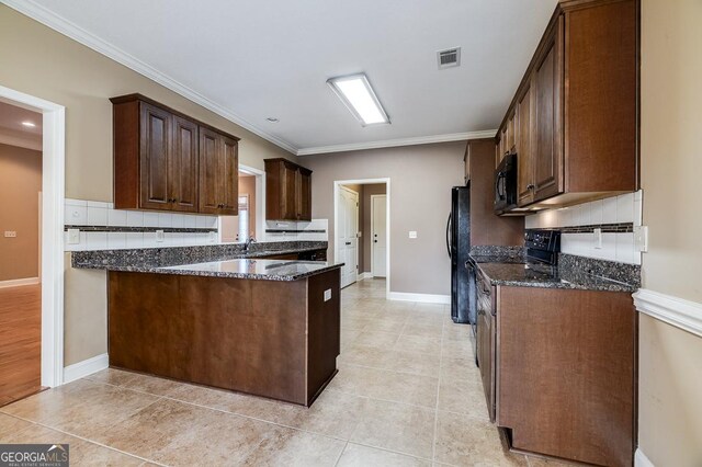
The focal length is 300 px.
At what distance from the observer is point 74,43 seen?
2.42m

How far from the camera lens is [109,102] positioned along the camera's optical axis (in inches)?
105

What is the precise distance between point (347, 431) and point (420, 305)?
3335mm

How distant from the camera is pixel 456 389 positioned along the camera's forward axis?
2312 millimetres

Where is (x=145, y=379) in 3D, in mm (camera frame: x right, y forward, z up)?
(-1668, 2434, -1187)

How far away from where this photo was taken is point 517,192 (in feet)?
8.46

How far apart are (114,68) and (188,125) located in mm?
704

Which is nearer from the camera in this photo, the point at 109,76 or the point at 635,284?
the point at 635,284

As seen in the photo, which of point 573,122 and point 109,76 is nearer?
point 573,122

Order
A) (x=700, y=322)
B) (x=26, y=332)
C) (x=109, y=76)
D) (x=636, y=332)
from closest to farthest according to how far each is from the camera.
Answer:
(x=700, y=322), (x=636, y=332), (x=109, y=76), (x=26, y=332)

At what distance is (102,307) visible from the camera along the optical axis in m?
2.62

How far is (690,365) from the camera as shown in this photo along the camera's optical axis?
118 cm

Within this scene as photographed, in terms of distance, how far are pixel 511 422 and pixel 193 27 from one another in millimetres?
3494

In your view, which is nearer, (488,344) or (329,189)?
(488,344)

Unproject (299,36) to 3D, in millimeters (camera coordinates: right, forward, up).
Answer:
(-421, 2475, 1623)

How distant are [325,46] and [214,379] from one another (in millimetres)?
2876

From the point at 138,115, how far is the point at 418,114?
3.17 meters

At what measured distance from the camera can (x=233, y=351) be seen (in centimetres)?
222

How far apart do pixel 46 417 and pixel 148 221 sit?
1698mm

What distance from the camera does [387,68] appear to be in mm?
2959

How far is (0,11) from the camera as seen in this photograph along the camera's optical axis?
2016 millimetres

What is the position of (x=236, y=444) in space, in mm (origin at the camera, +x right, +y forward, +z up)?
(-650, 1701, -1197)

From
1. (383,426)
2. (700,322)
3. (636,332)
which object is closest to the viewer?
(700,322)
